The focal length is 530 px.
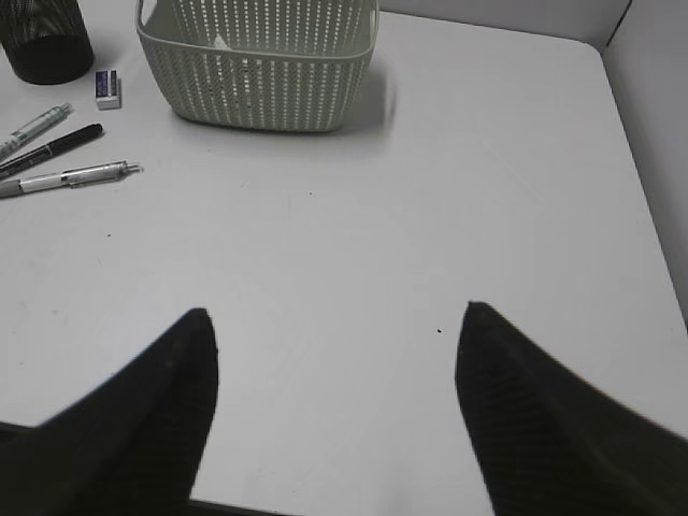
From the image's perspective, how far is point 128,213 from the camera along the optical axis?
42.5cm

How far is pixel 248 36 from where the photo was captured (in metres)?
0.561

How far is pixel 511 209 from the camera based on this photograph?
1.530 ft

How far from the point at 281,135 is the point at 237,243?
13.5 cm

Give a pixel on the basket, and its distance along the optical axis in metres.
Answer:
[259, 63], 0.433 metres

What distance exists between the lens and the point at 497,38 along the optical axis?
0.644m

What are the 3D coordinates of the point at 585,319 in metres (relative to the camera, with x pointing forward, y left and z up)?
(0.401, -0.181, -0.061)

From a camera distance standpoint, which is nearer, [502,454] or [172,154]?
[502,454]

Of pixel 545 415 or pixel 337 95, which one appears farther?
pixel 337 95

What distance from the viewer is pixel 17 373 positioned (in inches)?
13.27

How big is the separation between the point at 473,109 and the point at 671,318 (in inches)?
10.63

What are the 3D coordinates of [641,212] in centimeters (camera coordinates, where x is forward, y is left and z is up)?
(47.9, -26.6, 2.4)

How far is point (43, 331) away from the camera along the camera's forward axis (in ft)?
1.168

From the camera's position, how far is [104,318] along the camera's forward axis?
366 millimetres

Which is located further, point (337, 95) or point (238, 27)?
point (238, 27)

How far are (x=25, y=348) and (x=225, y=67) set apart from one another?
259mm

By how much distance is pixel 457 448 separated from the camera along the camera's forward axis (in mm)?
332

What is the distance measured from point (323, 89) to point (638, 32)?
38.9cm
